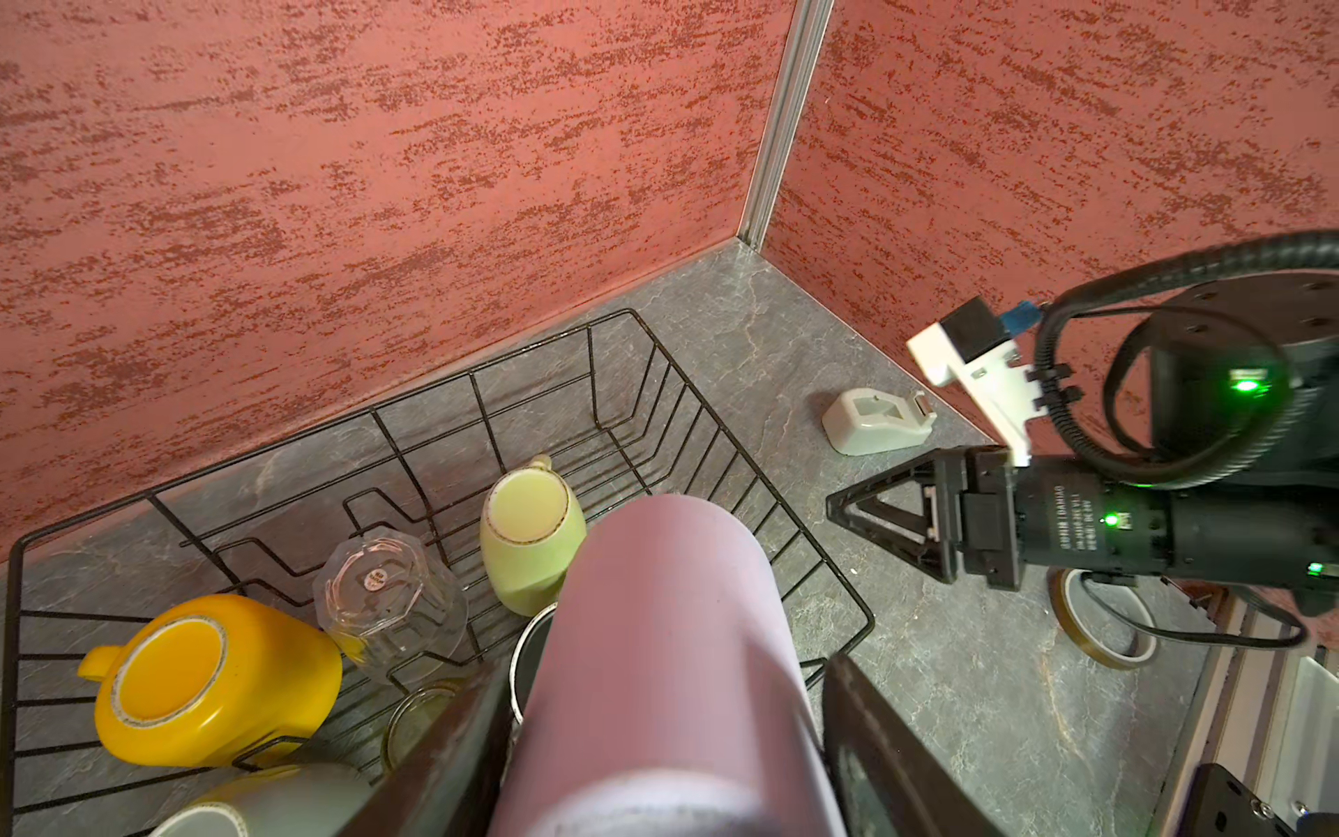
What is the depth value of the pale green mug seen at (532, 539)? Roughly 12.2 inches.
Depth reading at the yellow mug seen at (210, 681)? Roughly 9.8 inches.
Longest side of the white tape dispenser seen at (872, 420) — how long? Roughly 5.0 inches.
